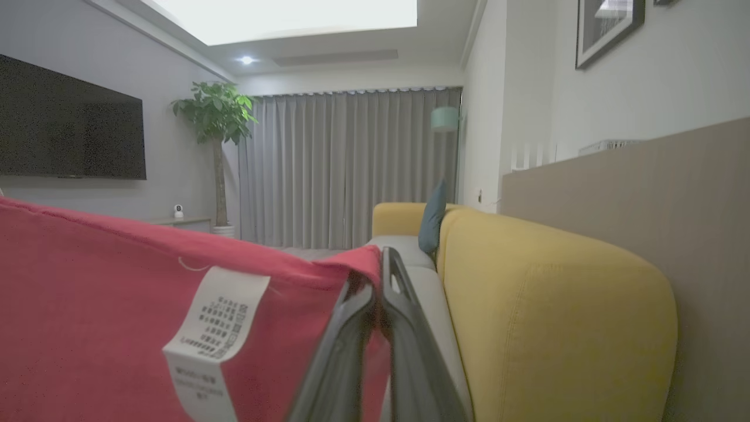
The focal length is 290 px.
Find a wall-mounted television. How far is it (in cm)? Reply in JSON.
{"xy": [71, 129], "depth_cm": 193.7}
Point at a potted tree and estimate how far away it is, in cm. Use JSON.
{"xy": [218, 147], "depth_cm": 336.3}
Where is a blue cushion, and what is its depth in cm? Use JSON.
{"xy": [432, 225], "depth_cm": 185.5}
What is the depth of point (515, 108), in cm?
168.4
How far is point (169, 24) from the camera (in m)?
2.625
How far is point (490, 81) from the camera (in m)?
2.046
